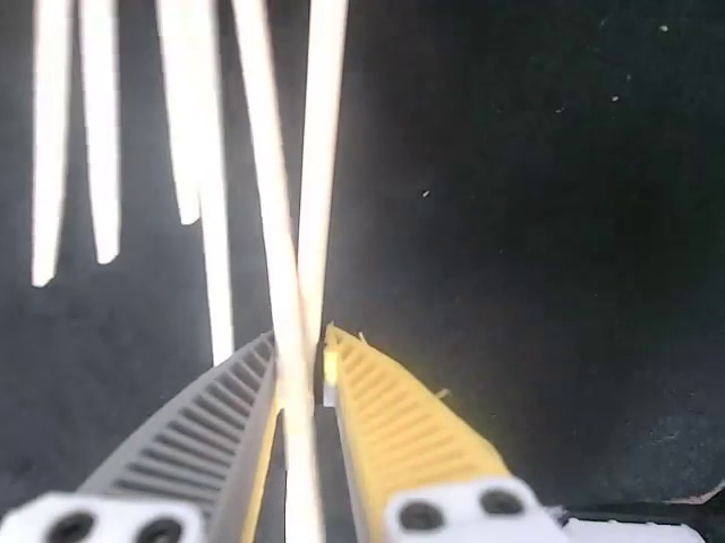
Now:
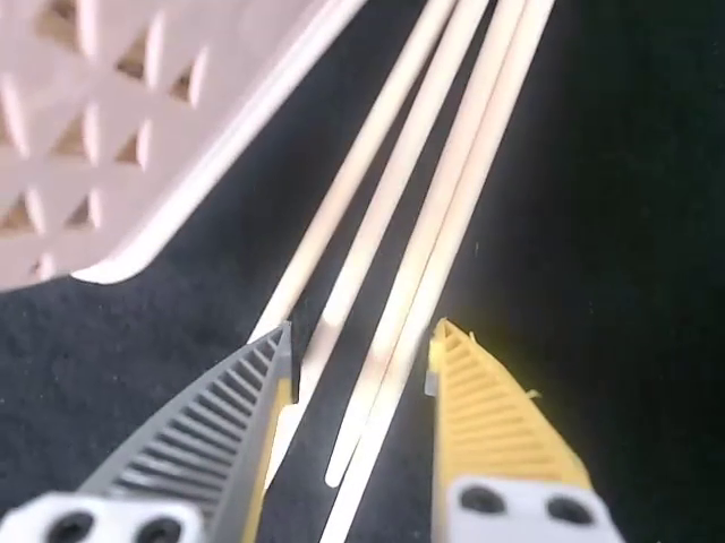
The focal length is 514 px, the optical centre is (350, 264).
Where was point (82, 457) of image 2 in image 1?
[0, 285]
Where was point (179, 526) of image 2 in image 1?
on the gripper
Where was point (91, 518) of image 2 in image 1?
on the gripper
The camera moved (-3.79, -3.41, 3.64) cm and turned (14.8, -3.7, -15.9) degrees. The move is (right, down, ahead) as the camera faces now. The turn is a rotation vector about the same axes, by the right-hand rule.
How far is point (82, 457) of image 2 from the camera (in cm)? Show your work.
In image 1: (0, 285)
Lens distortion: small
Without the rotation = (0, 285) rotated by (-14.8, 3.7, 15.9) degrees = (29, 324)
Shift in y = 324 - 457 = -133 px
Pixels from centre = 324 - 264 = 60 px
Depth = (focal length * move down - pixels from centre * move ahead) / shift = (514 * (-3.41) - 60 * 3.64) / (-133) = (-1752.74 - 218.4) / (-133) = -1971.14 / (-133) = 14.8 cm
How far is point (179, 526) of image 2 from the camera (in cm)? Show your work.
In image 1: it moves with the camera, so can't triangulate
Estimated depth ~ 7.0 cm
